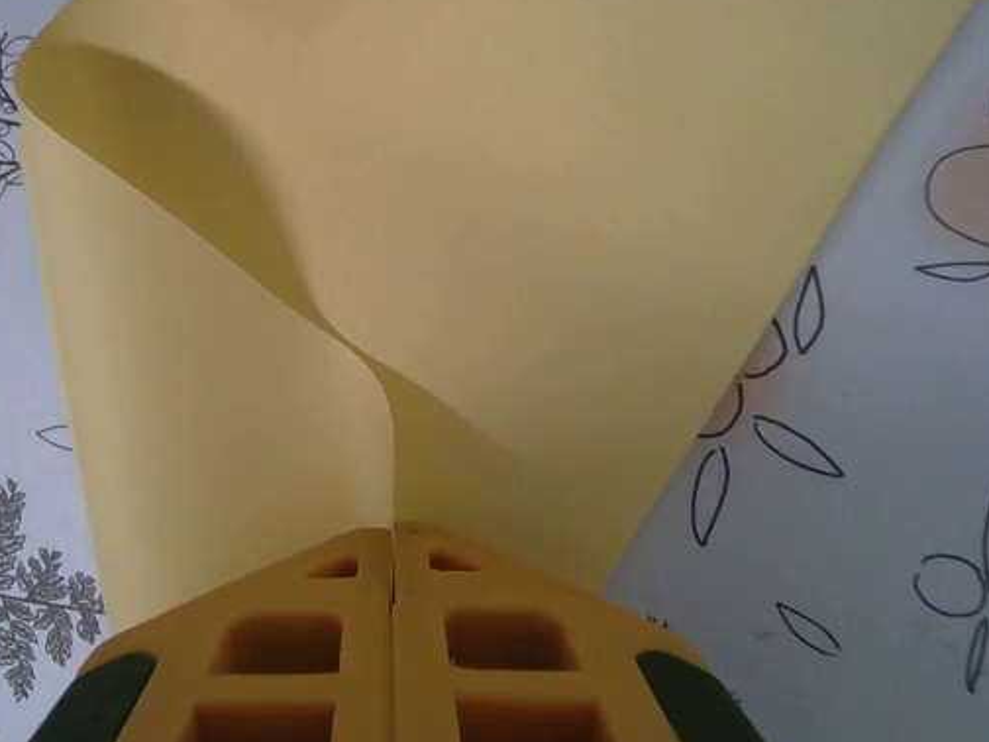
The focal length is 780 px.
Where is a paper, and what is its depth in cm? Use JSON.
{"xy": [532, 140], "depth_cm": 9.1}
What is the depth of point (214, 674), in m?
0.063
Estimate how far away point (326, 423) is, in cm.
9.7
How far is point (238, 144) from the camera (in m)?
0.101
